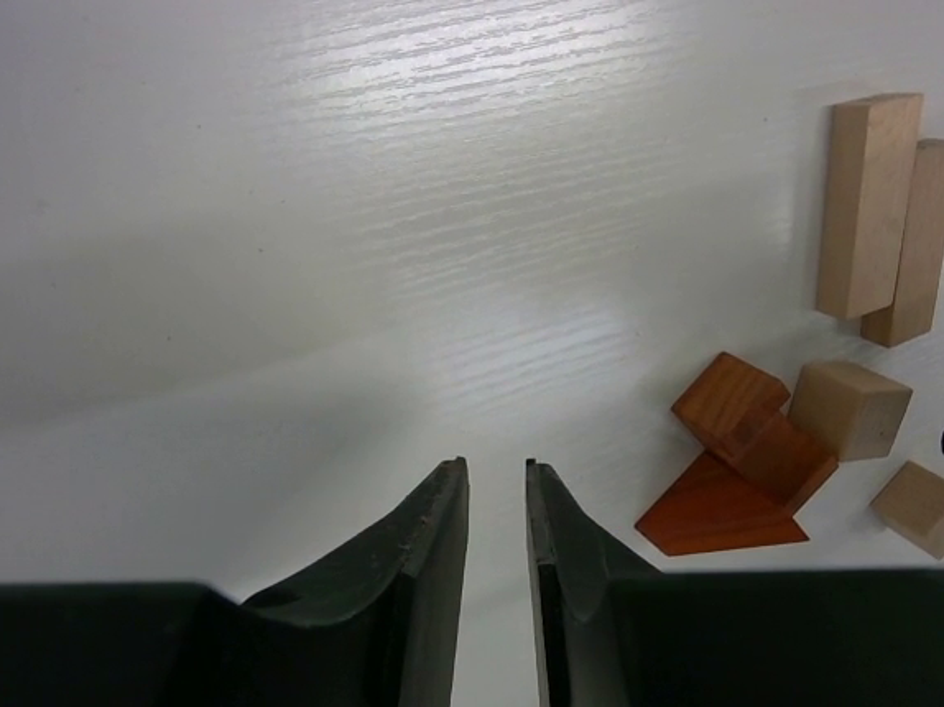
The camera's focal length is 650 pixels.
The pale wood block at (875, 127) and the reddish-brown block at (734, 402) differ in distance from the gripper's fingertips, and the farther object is the pale wood block.
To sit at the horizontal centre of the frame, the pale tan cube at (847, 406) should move left.
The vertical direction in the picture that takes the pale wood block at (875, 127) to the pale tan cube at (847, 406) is down.
